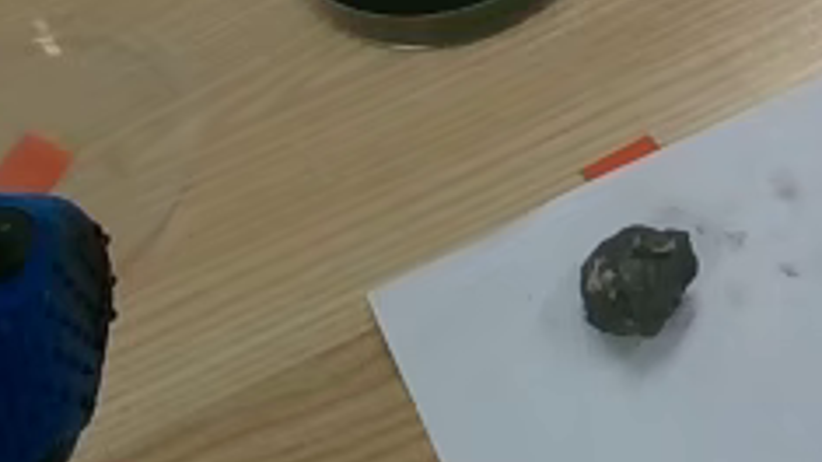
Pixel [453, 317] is 0 centimetres above the table.
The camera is 27 centimetres above the table.
